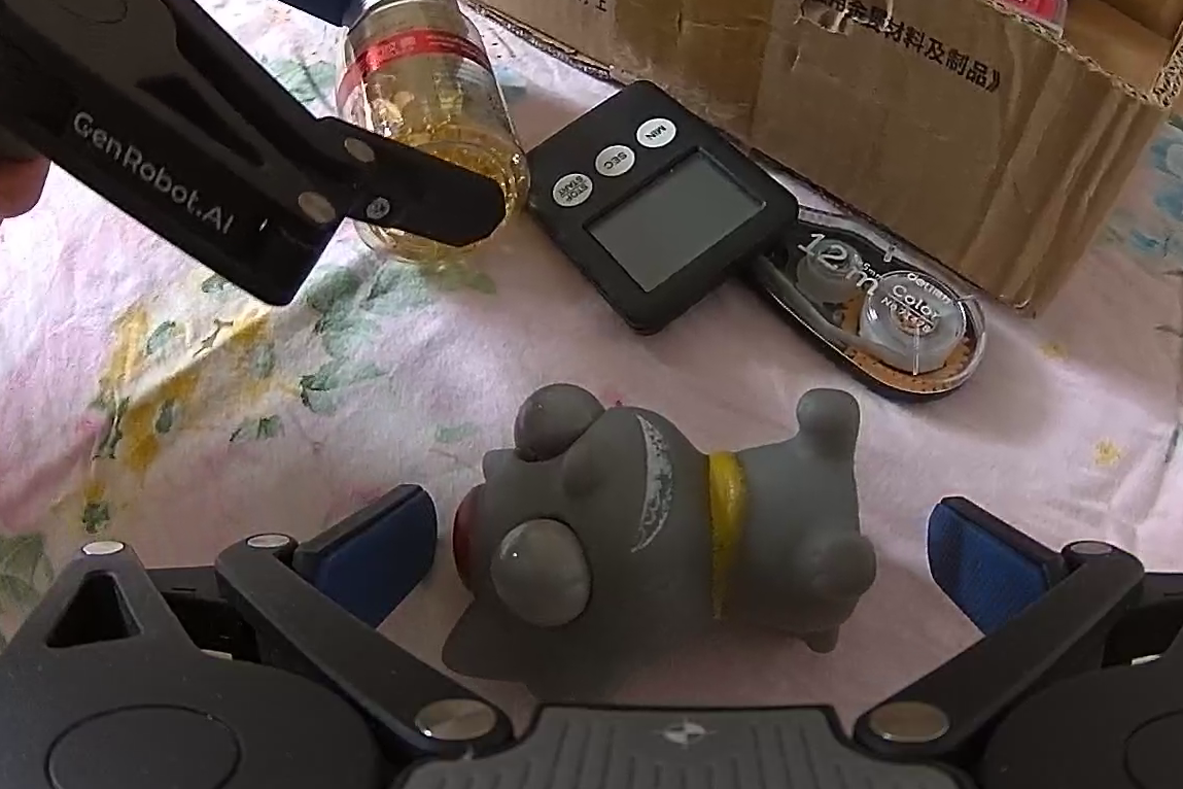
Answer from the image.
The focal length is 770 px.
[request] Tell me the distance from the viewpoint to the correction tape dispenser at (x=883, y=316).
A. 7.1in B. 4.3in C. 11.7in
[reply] A
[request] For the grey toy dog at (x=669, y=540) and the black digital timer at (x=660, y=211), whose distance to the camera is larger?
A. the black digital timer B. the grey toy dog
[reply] A
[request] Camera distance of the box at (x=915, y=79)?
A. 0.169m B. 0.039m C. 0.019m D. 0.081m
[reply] A
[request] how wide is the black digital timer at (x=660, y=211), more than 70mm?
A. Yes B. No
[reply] B
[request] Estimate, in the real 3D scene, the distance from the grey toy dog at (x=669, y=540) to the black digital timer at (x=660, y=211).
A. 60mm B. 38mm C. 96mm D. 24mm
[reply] C
